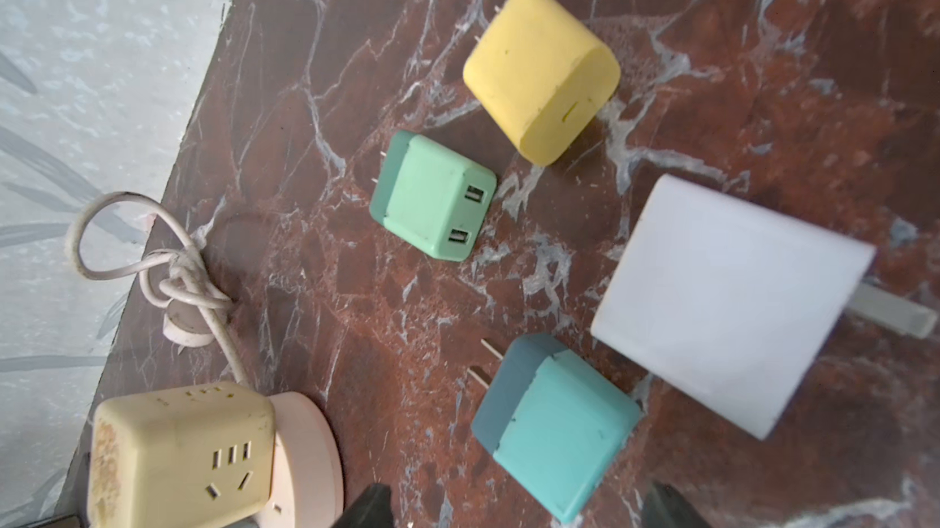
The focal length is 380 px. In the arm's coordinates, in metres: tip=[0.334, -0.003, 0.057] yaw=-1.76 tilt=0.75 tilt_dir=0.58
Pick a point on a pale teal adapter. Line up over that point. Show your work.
Pale teal adapter: pixel (553, 422)
Going straight down, the gripper lands at: (570, 459)
Error right in the image ≈ -0.006 m
Error up in the image ≈ 0.009 m
Image right, in the arm's axes = (cos(yaw), sin(yaw)) = (cos(-1.76), sin(-1.76)) = (-0.188, -0.982)
Image up, in the arm's axes = (-sin(yaw), cos(yaw)) = (0.982, -0.188)
Move = error right * image right + error up * image up = -0.006 * (-0.188, -0.982) + 0.009 * (0.982, -0.188) = (0.010, 0.004) m
Goal = tip + move = (0.334, -0.003) + (0.010, 0.004) = (0.344, 0.001) m
Distance to move = sqrt(0.010^2 + 0.004^2) = 0.011 m
Lined up already (within 0.02 m)? 0.011 < 0.02, so yes
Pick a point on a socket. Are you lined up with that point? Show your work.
Socket: pixel (180, 474)
Going straight down, the gripper lands at: (570, 459)
Error right in the image ≈ -0.167 m
Error up in the image ≈ -0.026 m
Image right, in the arm's axes = (cos(yaw), sin(yaw)) = (cos(-1.76), sin(-1.76)) = (-0.188, -0.982)
Image up, in the arm's axes = (-sin(yaw), cos(yaw)) = (0.982, -0.188)
Move = error right * image right + error up * image up = -0.167 * (-0.188, -0.982) + (-0.026) * (0.982, -0.188) = (0.006, 0.169) m
Goal = tip + move = (0.334, -0.003) + (0.006, 0.169) = (0.340, 0.166) m
Distance to move = sqrt(0.006^2 + 0.169^2) = 0.169 m
Lined up (within 0.02 m)? 0.169 >= 0.02, so no
